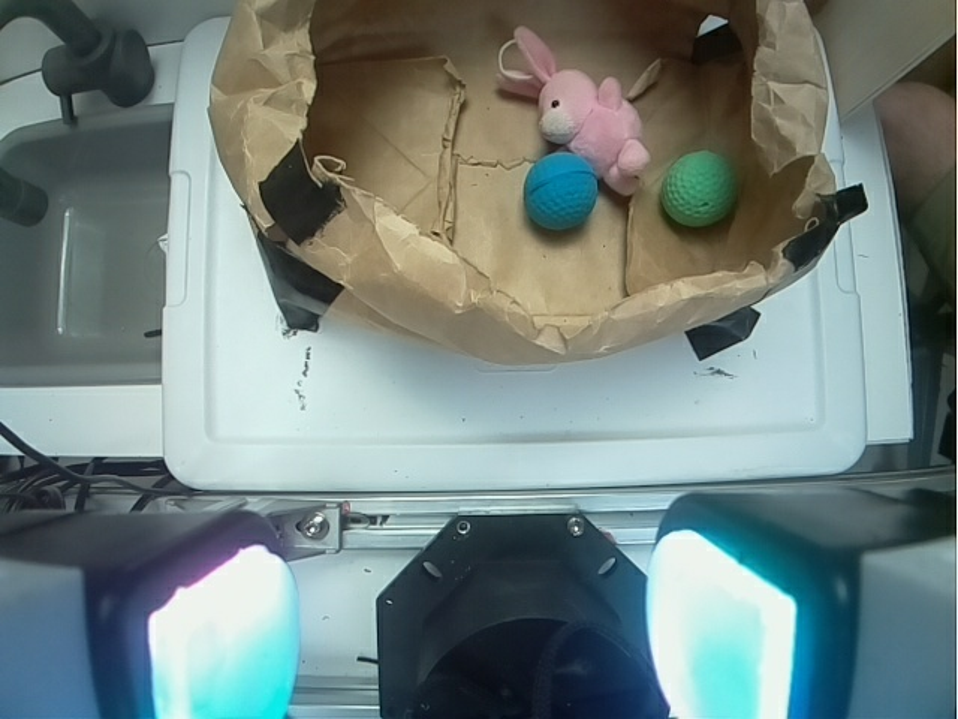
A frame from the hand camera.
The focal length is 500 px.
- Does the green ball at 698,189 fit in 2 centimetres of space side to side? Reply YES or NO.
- NO
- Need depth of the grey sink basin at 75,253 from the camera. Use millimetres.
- 342 millimetres
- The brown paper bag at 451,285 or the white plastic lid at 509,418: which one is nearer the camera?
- the brown paper bag
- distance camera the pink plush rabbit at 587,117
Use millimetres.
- 261 millimetres
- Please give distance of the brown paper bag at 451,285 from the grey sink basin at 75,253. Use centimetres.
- 33.5 centimetres
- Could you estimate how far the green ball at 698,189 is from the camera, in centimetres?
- 25.3 centimetres
